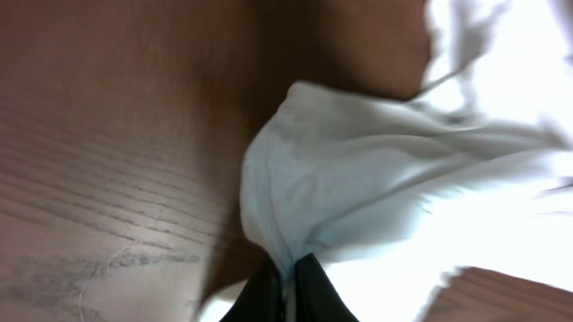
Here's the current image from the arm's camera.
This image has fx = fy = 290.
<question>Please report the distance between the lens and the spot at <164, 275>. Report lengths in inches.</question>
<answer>7.2 inches</answer>
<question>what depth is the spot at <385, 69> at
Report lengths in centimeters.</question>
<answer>21.0 centimeters</answer>
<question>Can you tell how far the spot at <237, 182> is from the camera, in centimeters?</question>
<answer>19.1 centimeters</answer>
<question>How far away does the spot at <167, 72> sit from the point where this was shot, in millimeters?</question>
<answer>174 millimeters</answer>
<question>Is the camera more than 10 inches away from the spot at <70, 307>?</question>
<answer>No</answer>
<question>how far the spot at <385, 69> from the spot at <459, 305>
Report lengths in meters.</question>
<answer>0.206 meters</answer>
